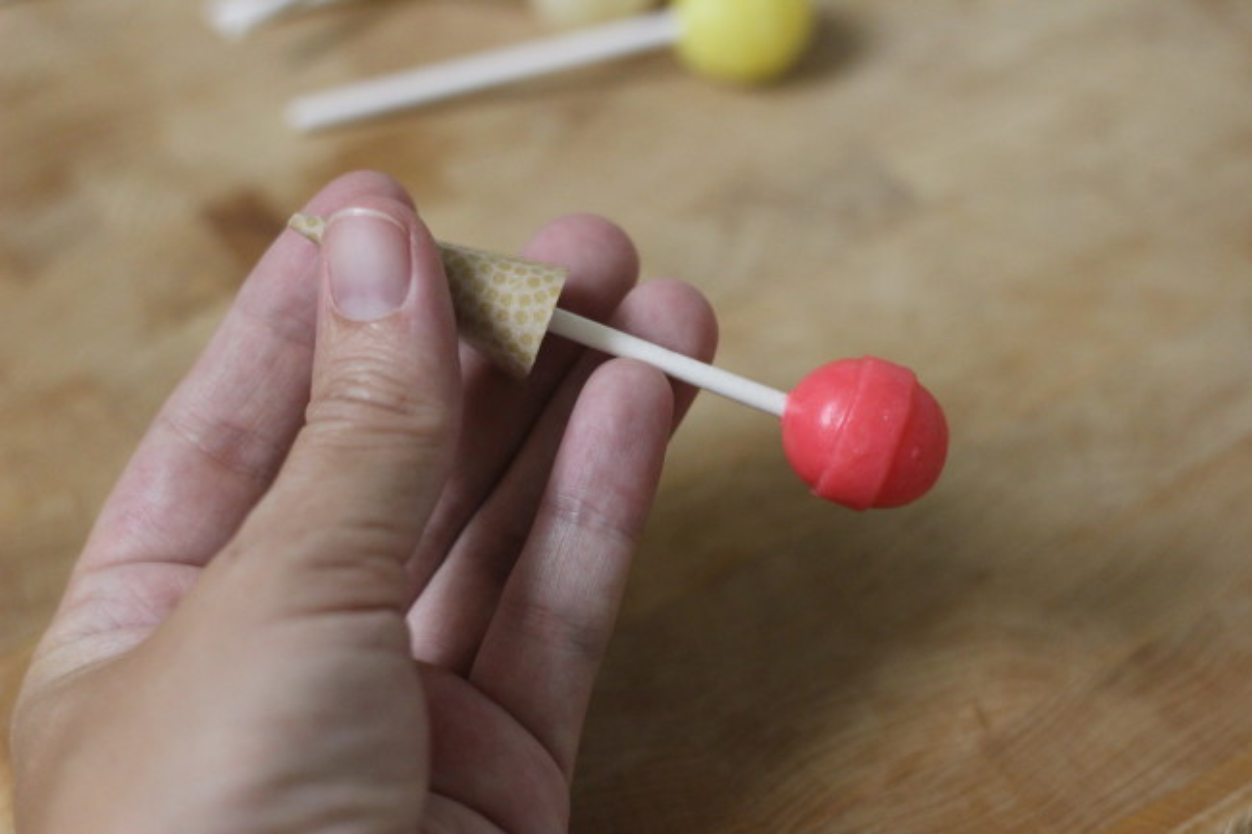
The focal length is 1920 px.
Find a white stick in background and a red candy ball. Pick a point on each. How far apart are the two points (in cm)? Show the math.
White stick in background: at (482, 70), depth ~ 38.7 cm
Red candy ball: at (865, 434), depth ~ 26.4 cm
Offset across the image ~ 9.5 cm
Depth offset = 38.7 - 26.4 = 12.3 cm
Straight-line distance = sqrt(offset across the image**2 + depth offset**2) = sqrt(9.5**2 + 12.3**2) = 15.5 cm
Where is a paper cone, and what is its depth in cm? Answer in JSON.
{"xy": [490, 299], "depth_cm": 27.7}
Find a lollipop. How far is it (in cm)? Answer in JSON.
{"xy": [823, 417], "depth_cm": 26.8}
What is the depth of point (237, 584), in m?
0.24
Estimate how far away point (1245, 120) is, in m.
0.38
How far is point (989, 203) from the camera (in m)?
0.37
